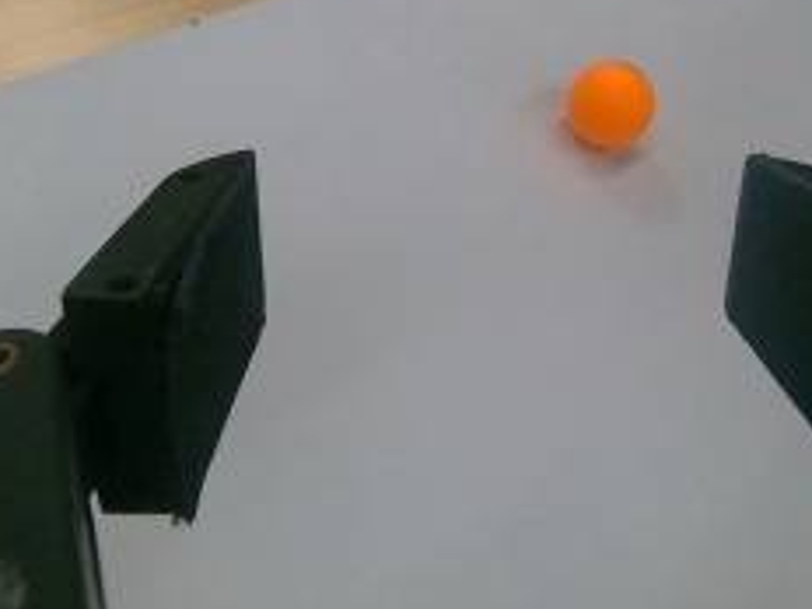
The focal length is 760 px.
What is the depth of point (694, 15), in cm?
46.1
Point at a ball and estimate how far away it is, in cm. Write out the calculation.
Pixel: (614, 103)
Opposite edges: (581, 144), (635, 71)
Size in the image = sqrt((635 - 581)^2 + (144 - 71)^2) = 91 px
Real size ≈ 4.1 cm
Depth = focal length * real size / size in the image = 760 * 4.1 / 91 = 34.2 cm
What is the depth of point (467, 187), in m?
0.34
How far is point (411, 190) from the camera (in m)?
0.33
